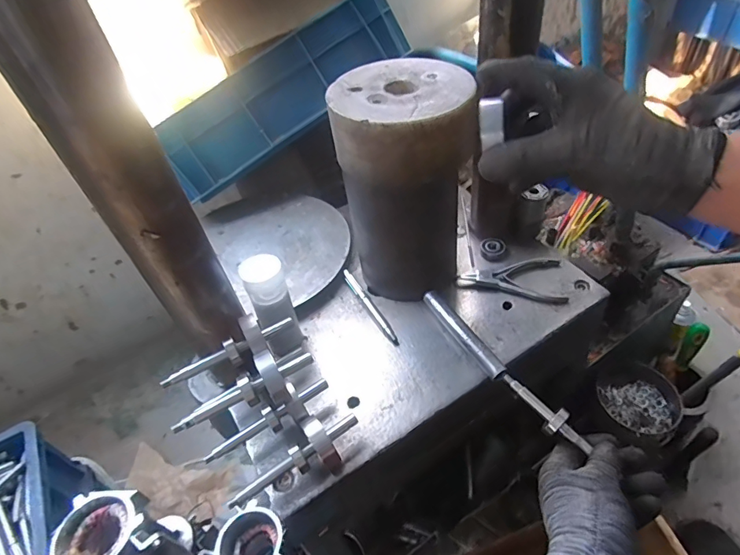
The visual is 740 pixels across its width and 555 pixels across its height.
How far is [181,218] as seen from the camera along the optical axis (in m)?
0.39

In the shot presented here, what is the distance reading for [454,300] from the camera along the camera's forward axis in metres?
0.58

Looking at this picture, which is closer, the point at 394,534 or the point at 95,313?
the point at 394,534

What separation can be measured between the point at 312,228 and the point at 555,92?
431 mm

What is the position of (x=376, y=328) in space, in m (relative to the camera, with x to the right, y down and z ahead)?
(0.009, 0.062, 0.557)

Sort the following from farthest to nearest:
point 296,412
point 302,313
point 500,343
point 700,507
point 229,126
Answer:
point 700,507 → point 229,126 → point 302,313 → point 500,343 → point 296,412

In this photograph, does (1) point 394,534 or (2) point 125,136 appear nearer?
(2) point 125,136

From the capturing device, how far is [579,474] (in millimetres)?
364

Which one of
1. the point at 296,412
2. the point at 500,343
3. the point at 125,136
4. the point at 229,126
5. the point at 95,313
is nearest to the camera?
the point at 125,136

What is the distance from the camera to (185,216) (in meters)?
0.39

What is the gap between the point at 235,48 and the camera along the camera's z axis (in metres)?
0.68

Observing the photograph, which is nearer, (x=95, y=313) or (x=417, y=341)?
(x=417, y=341)

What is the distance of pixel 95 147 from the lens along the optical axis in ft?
1.07

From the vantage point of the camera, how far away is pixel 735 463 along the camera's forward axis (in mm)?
810

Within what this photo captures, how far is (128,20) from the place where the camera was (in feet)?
2.32

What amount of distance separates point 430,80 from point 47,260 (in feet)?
2.83

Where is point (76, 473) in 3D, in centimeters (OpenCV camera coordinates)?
(-47.6, 31.9, 76.7)

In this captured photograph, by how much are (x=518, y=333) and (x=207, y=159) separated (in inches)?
19.82

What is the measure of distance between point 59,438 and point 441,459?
31.71 inches

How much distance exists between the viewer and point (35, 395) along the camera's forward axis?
1080mm

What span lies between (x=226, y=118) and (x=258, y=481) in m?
0.50

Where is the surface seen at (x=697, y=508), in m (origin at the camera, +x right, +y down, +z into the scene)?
(0.574, 0.405, 0.758)

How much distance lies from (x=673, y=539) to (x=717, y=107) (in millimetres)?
1013
